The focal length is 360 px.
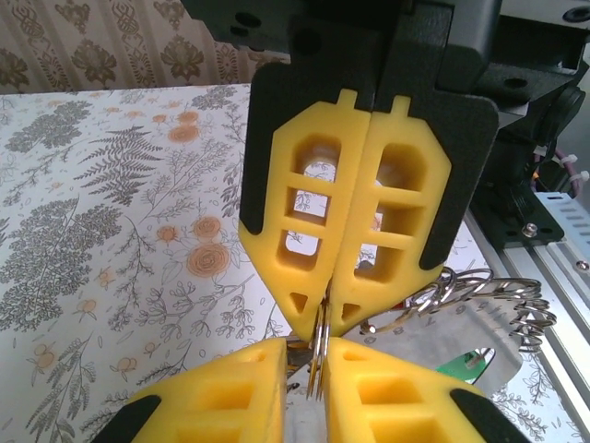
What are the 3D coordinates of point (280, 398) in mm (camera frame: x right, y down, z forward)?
(-4, 41, 83)

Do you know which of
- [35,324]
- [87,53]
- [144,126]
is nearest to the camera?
[35,324]

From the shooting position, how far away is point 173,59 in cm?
58.6

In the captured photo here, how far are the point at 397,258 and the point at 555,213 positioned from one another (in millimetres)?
372

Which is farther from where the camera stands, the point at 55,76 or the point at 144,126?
the point at 55,76

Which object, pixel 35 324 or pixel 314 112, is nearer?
pixel 314 112

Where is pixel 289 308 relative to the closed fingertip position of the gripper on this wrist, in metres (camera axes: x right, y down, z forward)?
(-0.004, -0.011, 0.002)

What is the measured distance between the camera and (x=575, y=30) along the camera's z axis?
87 mm

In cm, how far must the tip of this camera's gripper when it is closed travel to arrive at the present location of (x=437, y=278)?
4.1

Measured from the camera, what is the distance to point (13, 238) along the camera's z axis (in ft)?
1.150

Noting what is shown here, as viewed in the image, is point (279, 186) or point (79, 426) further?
point (79, 426)

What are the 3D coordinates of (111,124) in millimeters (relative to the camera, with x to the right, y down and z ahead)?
(-258, -135, 491)

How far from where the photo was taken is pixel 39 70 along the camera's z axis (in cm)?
58.3

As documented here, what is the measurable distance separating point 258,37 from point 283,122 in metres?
0.032

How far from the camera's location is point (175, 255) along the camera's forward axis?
13.23 inches

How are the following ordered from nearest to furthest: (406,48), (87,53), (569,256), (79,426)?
1. (406,48)
2. (79,426)
3. (569,256)
4. (87,53)

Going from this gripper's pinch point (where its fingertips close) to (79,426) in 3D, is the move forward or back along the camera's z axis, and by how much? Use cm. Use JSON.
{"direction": "forward", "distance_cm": 14.3}

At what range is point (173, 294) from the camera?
307 millimetres

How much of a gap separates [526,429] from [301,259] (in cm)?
24.0

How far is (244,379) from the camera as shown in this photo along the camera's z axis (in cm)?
7.1

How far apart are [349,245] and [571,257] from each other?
344mm

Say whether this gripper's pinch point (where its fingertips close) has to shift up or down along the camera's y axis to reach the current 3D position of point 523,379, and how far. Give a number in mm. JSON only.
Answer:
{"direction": "down", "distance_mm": 79}

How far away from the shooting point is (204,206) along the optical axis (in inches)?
14.96

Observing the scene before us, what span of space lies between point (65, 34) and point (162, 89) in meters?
0.167

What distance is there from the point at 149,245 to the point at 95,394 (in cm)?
13.6

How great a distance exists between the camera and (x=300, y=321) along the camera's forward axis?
0.317 ft

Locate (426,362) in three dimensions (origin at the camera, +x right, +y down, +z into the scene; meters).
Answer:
(0.042, 0.046, 0.117)
